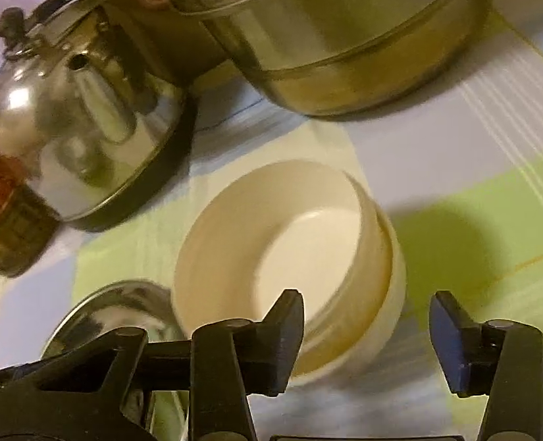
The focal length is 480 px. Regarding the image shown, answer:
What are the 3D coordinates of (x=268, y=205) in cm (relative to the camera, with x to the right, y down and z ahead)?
(-0.1, -0.6, 21.6)

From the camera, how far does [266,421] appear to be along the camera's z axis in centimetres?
30.0

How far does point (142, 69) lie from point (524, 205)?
1.300 feet

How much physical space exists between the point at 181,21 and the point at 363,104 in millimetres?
304

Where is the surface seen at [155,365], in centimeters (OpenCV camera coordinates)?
(-2.4, 2.8, 9.2)

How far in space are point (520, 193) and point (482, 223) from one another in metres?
0.032

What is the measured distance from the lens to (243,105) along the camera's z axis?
527 mm

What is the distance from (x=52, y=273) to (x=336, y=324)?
18.41 inches

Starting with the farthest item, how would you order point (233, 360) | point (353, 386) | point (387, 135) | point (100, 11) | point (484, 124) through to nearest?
1. point (100, 11)
2. point (387, 135)
3. point (484, 124)
4. point (353, 386)
5. point (233, 360)

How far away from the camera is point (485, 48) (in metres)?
0.373

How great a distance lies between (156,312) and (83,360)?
0.295 meters

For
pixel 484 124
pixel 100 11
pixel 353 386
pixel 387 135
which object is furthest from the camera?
pixel 100 11

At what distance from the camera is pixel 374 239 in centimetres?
19.1

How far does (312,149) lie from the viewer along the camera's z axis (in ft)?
1.386

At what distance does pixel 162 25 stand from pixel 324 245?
18.22 inches

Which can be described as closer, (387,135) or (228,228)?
(228,228)

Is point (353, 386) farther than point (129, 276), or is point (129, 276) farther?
point (129, 276)

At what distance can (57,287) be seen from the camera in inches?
21.13

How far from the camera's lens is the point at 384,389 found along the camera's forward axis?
26.9 cm

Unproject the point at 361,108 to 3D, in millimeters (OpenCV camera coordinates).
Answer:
(72, -91, 391)

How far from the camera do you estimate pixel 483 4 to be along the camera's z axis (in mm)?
346

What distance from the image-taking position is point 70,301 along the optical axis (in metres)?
0.508

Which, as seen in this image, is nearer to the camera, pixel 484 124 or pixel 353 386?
pixel 353 386
